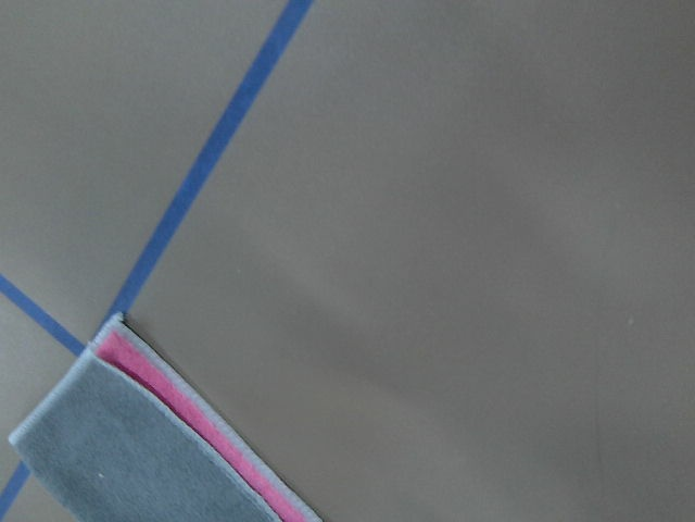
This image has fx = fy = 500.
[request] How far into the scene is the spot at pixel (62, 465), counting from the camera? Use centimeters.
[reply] Roughly 32.3 cm.
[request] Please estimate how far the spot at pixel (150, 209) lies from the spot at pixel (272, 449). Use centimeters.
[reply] Best guess: 14.8 cm.
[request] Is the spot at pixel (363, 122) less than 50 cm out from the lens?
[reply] Yep
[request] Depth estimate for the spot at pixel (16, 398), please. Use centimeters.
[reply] Estimated at 32.2 cm.
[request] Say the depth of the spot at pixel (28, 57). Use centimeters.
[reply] 26.9 cm.
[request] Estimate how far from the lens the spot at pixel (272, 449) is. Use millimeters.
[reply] Close to 281 mm.
